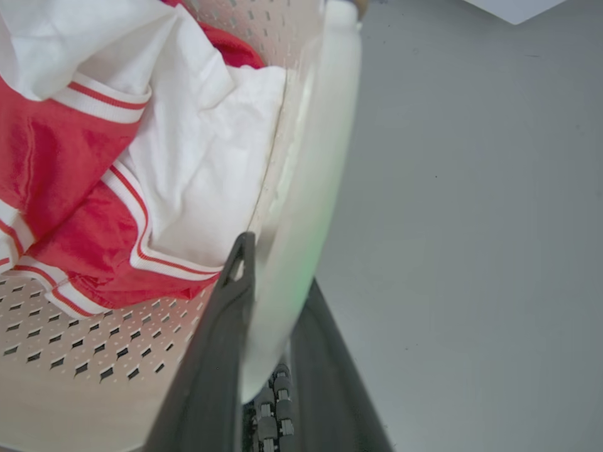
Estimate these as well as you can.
Query: Pixel [68, 216] vs pixel [350, 186]: is the first one nearer the camera? Answer yes or no.
Result: yes
Query: How far from the camera would you say pixel [523, 415] is? Roughly is fine. Don't use digits.
Result: four hundred thirty-four millimetres
Query: Give me the range from the camera to pixel [518, 361]. Roughly is fine. Don't use digits.
Result: four hundred twenty-two millimetres
Query: Looking at this photo, what's the depth of pixel [386, 110]? Roughly is fine. Don't use digits.
Result: four hundred sixteen millimetres
Query: Pixel [68, 216] to pixel [518, 361], how far? Roughly is fine. Don't use digits.
Result: five hundred nineteen millimetres
